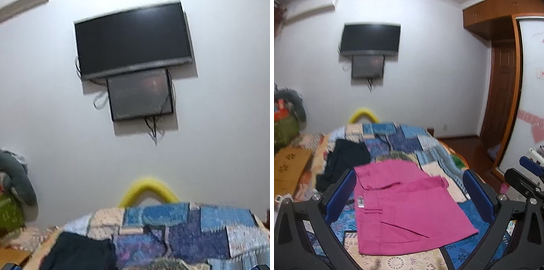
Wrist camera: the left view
| viewer distance to the black television at 133,38 | 1.63 m |
| the spot at 157,231/the spot at 121,59 farther from lens | The spot at 121,59 |
| shallower of the spot at 96,192 and the spot at 219,235 | The spot at 219,235 |
